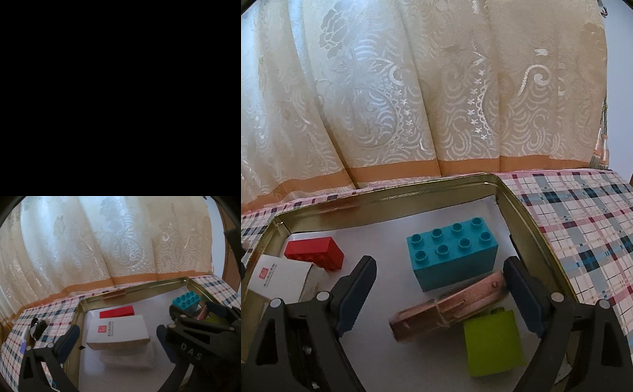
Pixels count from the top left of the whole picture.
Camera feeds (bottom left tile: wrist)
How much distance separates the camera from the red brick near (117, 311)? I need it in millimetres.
It's roughly 166 mm from the lens.
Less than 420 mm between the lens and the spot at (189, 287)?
yes
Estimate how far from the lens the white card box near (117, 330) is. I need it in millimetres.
About 109 mm from the camera.
